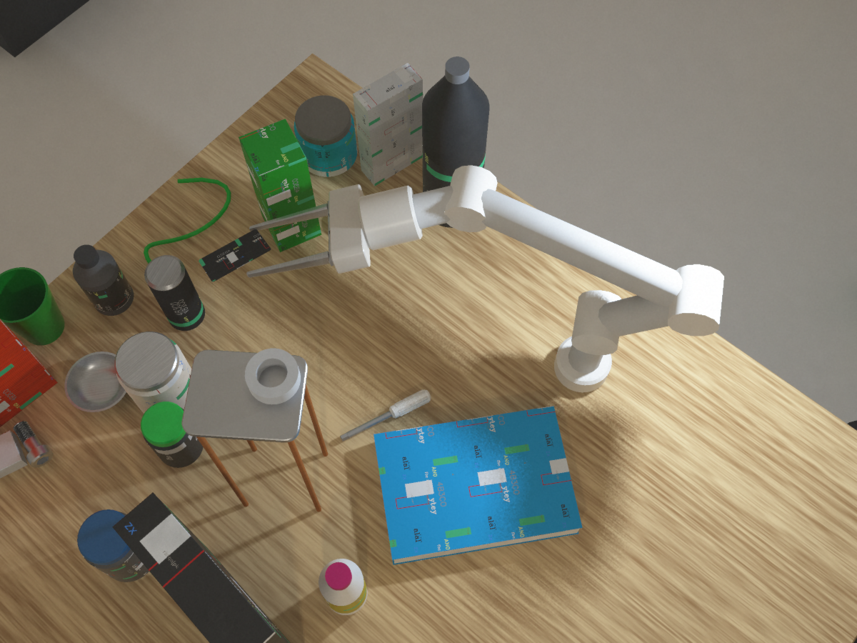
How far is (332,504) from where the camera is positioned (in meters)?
1.258

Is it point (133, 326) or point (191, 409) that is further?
point (133, 326)

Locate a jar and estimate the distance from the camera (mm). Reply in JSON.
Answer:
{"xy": [108, 547], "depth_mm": 1121}

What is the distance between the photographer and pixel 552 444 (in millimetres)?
1258

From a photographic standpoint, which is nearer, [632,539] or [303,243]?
[632,539]

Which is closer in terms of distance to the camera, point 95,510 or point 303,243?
point 95,510

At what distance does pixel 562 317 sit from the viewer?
1.374m

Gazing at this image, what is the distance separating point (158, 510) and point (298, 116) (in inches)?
26.01

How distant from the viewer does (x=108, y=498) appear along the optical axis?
1262 millimetres

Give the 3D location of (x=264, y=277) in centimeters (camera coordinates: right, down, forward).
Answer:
(-24.0, -6.4, 140.2)

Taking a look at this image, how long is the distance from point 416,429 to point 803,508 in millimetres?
517

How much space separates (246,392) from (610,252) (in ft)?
1.473

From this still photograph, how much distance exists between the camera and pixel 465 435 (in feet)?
4.144

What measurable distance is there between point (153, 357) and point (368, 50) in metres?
1.634

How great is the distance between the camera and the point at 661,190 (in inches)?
96.07

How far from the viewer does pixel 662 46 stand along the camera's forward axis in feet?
8.663

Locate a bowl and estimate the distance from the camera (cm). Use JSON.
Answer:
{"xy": [93, 383], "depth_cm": 132.7}

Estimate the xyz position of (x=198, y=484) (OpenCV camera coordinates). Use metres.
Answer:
(-0.305, 0.215, 1.270)

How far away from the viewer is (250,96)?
2567 mm
